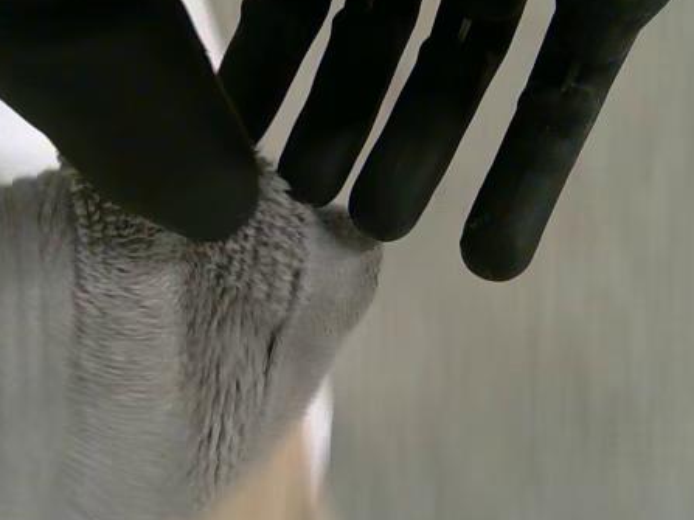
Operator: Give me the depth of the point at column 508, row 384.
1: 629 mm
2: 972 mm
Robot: 1
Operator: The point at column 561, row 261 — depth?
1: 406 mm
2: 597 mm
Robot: 2
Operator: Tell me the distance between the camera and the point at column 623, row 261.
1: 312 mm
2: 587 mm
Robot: 2
